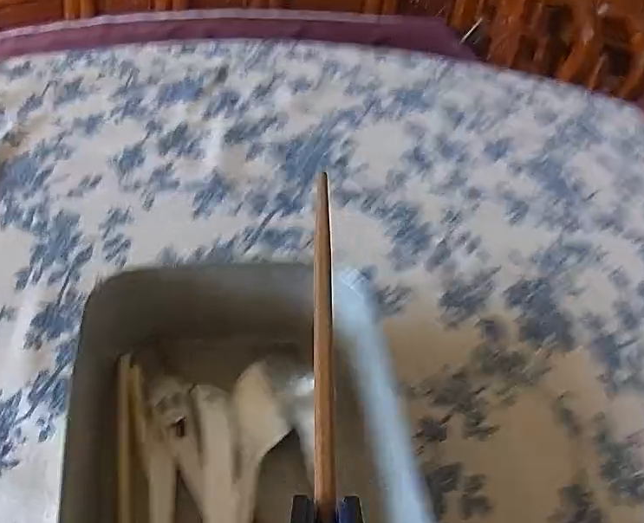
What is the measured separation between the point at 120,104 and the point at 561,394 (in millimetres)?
445

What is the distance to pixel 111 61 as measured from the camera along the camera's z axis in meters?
0.561

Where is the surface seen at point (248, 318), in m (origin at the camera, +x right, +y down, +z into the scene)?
(-0.036, 0.028, 0.261)

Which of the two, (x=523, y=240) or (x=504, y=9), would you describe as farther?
(x=504, y=9)

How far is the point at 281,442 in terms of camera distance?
230mm

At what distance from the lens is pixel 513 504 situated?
22.1 cm

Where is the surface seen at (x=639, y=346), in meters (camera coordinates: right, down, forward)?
(0.218, 0.048, 0.318)

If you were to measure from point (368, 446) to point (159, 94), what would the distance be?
0.406m

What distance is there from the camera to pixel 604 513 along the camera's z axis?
22.1 centimetres

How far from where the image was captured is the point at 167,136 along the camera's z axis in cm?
42.9

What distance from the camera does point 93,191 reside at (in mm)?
361

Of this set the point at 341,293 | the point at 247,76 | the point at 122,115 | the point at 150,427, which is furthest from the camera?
the point at 247,76

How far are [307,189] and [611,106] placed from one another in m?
0.586

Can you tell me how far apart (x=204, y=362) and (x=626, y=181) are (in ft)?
1.600

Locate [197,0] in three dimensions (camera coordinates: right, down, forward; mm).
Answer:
(-287, -636, 1141)

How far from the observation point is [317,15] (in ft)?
3.795

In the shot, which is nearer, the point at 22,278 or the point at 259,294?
the point at 259,294

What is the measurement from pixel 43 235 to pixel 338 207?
203 millimetres

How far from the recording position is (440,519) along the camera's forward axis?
21.2 cm

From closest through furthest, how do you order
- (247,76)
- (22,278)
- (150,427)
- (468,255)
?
(150,427)
(22,278)
(468,255)
(247,76)

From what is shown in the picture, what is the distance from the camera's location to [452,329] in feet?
0.989

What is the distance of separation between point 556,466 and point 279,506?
0.144 metres
